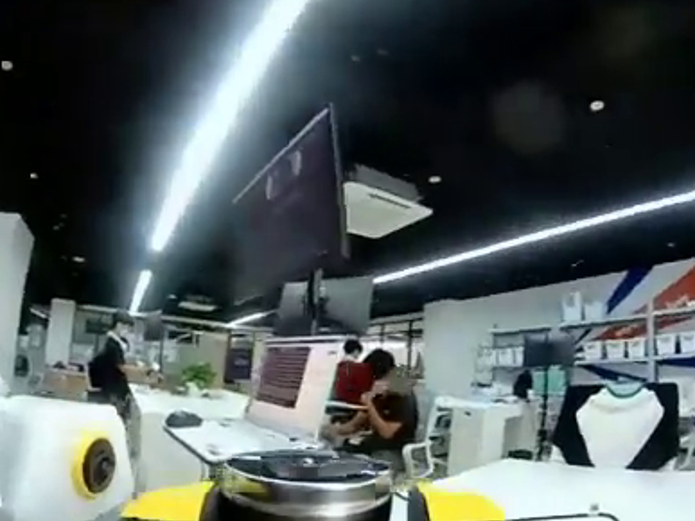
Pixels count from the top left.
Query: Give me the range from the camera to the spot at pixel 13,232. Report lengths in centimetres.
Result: 343.0
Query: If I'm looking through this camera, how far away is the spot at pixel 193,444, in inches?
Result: 24.6
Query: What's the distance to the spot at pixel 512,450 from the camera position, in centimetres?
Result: 323.1
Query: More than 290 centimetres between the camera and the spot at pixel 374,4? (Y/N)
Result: N.
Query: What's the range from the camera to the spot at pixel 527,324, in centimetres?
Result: 517.9
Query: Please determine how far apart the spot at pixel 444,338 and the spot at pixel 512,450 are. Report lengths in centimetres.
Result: 272.7
